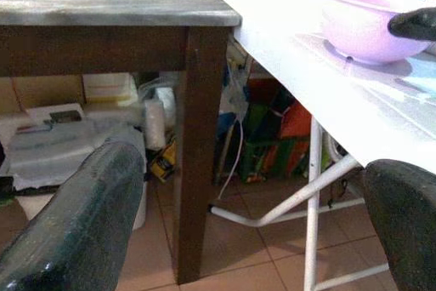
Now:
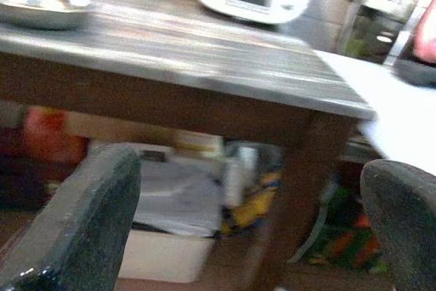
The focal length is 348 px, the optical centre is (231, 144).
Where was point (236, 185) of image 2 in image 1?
[158, 126]
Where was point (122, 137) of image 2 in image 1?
[25, 105]
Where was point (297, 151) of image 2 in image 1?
[182, 73]
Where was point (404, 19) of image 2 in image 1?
out of view
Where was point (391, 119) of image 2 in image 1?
[254, 20]
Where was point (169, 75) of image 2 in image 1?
[9, 16]
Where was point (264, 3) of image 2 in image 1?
out of view
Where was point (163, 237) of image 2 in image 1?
hidden
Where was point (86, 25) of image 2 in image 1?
out of view
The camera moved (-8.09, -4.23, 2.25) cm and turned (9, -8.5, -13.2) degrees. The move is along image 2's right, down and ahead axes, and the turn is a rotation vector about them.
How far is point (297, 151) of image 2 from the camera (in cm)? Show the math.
Match in image 1: (182, 73)
Lens distortion: small
Corrected for the turn = (182, 73) rotated by (-9, 8.5, 13.2) degrees = (245, 125)
Parallax in x = 245 - 297 = -52 px
Pixels from centre = 245 - 231 = 14 px
Depth = (focal length * move right - pixels from centre * move ahead) / parallax = (348 * (-8.09) - 14 * 2.25) / (-52) = (-2815.32 - 31.5) / (-52) = -2846.82 / (-52) = 54.7 cm
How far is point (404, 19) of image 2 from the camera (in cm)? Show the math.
Match in image 1: out of view, so can't triangulate
Depth by eye: about 81.9 cm
